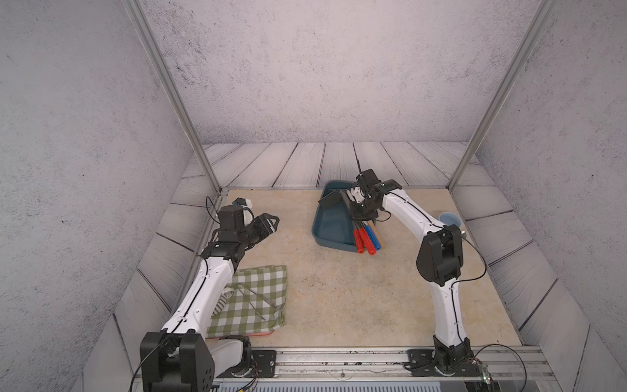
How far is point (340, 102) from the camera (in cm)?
94.7
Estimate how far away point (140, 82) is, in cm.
75.4
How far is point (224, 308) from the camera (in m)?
0.842
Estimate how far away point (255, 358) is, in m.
0.752
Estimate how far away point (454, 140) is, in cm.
107.5
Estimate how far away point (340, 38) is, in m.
0.787
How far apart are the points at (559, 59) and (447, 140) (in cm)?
41.9
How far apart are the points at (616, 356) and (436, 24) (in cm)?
98.6
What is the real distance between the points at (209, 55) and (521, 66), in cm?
103.5
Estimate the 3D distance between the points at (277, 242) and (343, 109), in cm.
60.1
